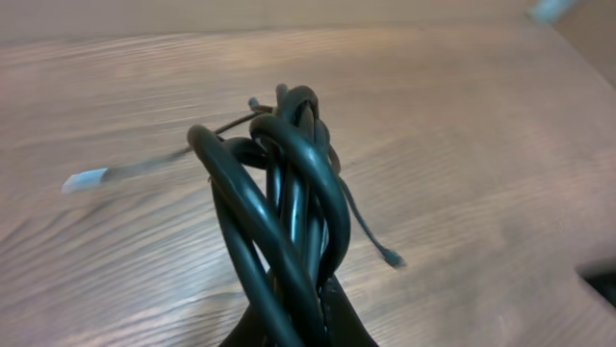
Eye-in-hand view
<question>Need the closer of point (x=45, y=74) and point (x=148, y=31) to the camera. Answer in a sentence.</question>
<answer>Point (x=45, y=74) is closer to the camera.</answer>
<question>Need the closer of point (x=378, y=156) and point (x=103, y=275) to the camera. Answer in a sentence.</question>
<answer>Point (x=103, y=275) is closer to the camera.</answer>
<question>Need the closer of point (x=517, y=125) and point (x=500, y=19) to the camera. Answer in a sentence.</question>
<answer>Point (x=517, y=125) is closer to the camera.</answer>
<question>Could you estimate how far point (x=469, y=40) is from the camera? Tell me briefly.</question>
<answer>Roughly 65.5 cm.</answer>
